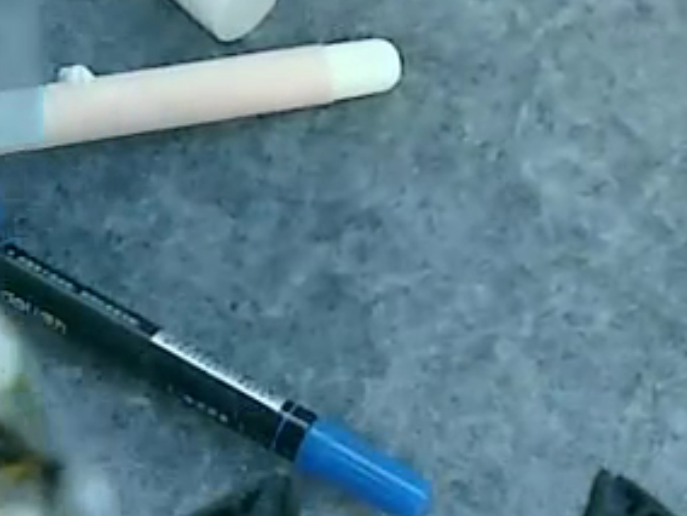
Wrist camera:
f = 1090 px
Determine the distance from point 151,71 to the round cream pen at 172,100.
8 mm
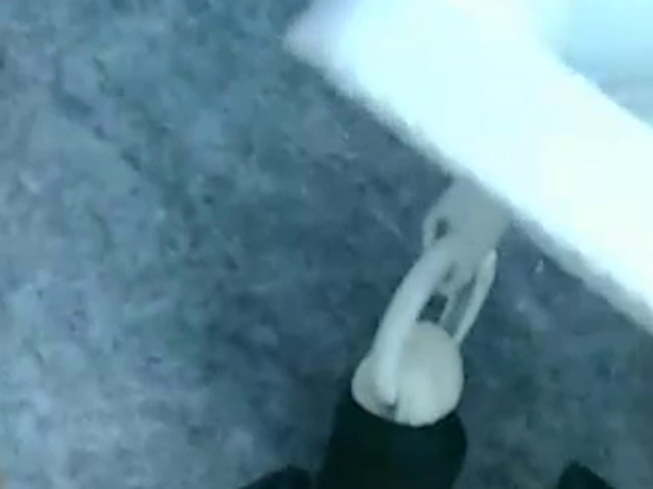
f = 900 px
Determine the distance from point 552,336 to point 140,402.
59 mm
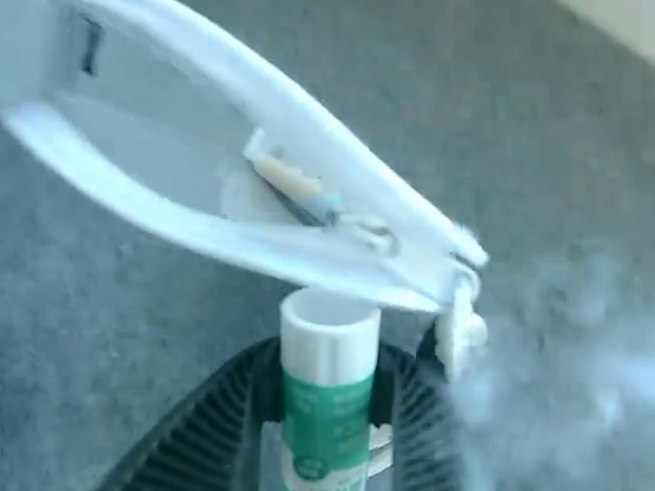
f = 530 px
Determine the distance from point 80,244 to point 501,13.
355 mm
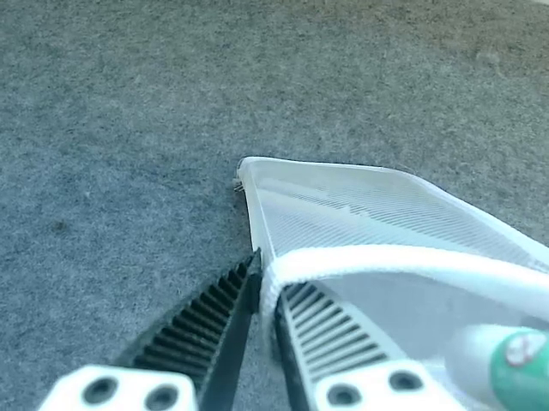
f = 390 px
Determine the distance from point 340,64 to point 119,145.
206 mm
